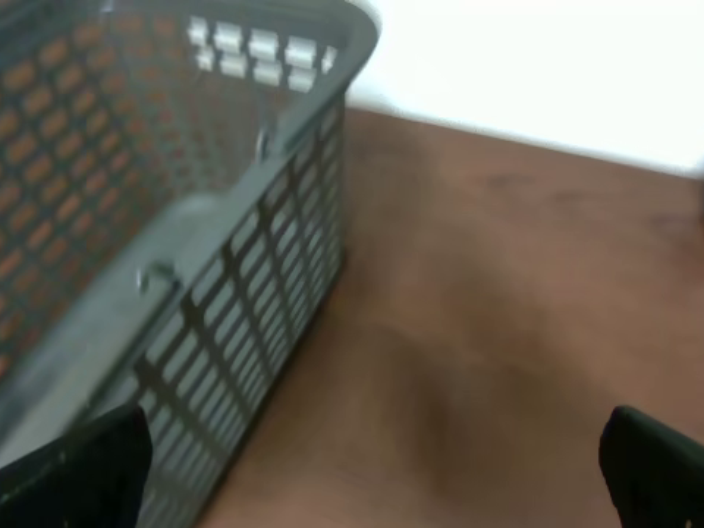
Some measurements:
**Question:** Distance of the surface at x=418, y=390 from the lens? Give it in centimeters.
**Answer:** I'd say 45.2 centimeters.

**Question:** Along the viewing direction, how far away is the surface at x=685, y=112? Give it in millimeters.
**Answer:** Maybe 546 millimeters.

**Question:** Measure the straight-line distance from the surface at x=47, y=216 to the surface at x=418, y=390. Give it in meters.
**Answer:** 0.379 meters or so.

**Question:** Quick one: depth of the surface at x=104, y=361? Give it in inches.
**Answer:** 7.0 inches.

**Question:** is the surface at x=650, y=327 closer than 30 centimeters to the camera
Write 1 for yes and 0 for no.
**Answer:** 0

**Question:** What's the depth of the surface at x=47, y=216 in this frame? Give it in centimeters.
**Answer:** It's roughly 44.3 centimeters from the lens.

